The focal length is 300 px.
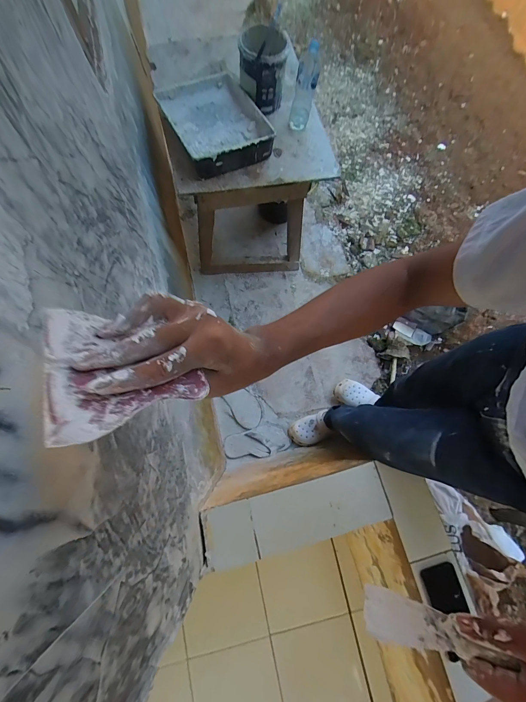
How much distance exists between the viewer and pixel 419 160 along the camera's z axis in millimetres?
1868

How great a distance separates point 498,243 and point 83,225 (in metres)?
0.508

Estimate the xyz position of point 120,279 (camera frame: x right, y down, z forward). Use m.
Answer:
(-0.253, -0.126, 0.528)

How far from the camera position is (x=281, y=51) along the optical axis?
0.930 meters

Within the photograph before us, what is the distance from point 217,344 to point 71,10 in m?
0.881

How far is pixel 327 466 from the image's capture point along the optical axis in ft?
2.468

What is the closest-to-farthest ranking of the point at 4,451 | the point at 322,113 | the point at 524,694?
the point at 4,451 < the point at 524,694 < the point at 322,113

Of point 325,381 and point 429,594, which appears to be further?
point 325,381

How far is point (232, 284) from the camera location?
56.57 inches

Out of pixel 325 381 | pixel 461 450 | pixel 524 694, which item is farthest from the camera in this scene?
pixel 325 381

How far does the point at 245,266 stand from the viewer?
141.0 cm

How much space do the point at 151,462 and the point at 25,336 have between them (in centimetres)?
28.8

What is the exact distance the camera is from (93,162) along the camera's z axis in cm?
52.5

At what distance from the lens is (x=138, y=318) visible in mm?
239

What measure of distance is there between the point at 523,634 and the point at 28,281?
57.1cm

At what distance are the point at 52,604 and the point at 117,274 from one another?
1.481ft

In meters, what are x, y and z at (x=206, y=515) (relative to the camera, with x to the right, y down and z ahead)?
(-0.123, 0.354, 0.641)

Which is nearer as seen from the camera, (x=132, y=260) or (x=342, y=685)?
(x=132, y=260)

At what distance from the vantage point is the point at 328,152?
105.5cm

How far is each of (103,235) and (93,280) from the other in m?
0.124

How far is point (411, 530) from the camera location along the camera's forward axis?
2.135 ft

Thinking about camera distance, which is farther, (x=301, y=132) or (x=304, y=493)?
(x=301, y=132)

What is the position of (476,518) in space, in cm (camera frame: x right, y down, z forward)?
(56.4, 44.1, 78.4)
